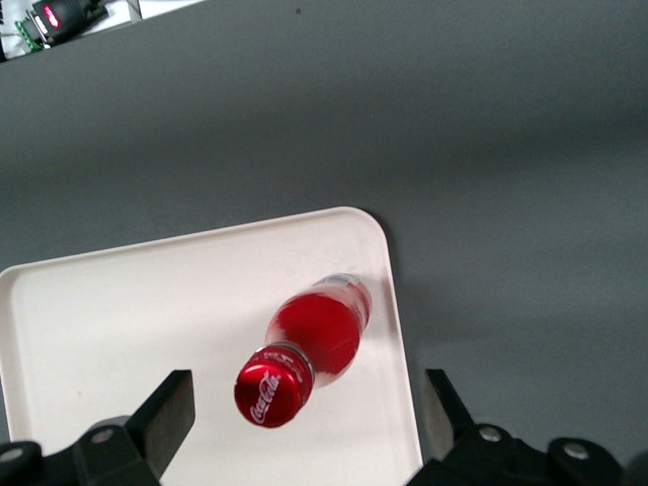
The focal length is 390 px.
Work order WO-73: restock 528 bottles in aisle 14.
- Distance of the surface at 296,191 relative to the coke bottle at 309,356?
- 17.8 cm.
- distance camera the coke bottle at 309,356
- 18.6 cm.
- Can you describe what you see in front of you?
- A small red Coca-Cola bottle lies on a white tray, which sits on a plain dark grey surface. My two black gripper fingers are visible at the bottom of the view. In the top left corner there is a bit of black and green electronic-looking equipment on something white.
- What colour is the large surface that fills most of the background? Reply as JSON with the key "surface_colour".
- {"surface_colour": "grey"}
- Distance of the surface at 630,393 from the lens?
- 29.8 cm.
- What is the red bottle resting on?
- A white tray
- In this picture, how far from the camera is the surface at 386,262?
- 32.2 cm.
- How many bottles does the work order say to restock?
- The work order says to restock 528 bottles.
